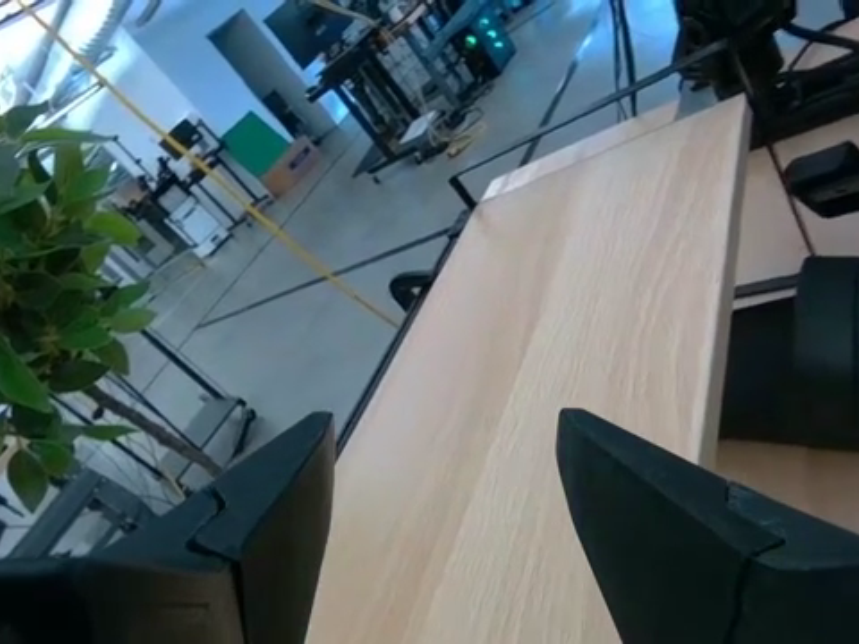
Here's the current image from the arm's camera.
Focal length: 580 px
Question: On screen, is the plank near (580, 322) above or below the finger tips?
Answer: above

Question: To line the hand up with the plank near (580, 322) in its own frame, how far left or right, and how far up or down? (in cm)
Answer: 8.3 centimetres to the right and 3.8 centimetres down

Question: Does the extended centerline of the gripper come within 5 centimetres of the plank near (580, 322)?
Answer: nope

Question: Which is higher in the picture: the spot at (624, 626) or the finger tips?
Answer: the finger tips

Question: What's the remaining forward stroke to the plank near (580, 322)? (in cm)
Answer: 16.9 centimetres

